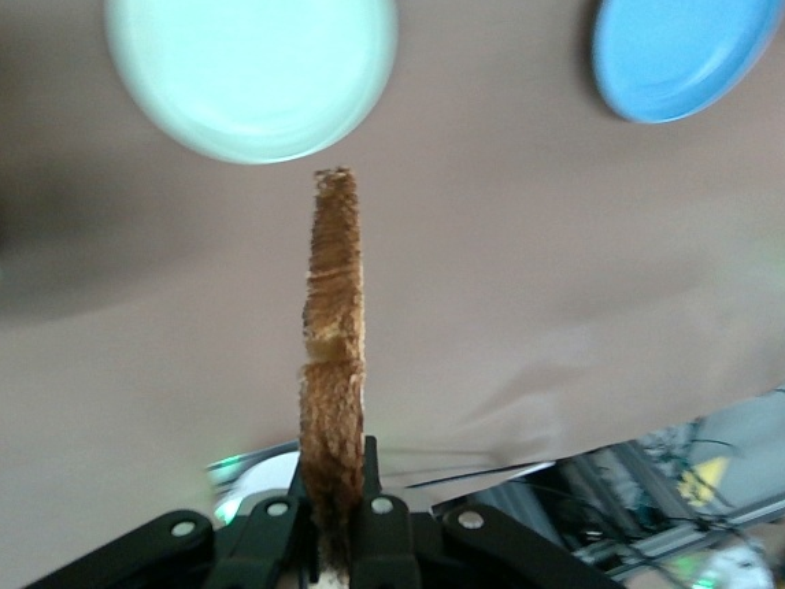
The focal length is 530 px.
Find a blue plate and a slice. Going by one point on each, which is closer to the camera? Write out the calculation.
Blue plate: pixel (696, 21), depth: about 51.0 cm
Slice: pixel (332, 370), depth: about 11.9 cm
Depths: 11.9 < 51.0
Closer: slice
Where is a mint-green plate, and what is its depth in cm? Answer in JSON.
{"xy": [251, 43], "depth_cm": 41.3}
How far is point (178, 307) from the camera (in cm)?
53.2
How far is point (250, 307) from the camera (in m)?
0.556
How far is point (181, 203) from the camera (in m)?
0.474
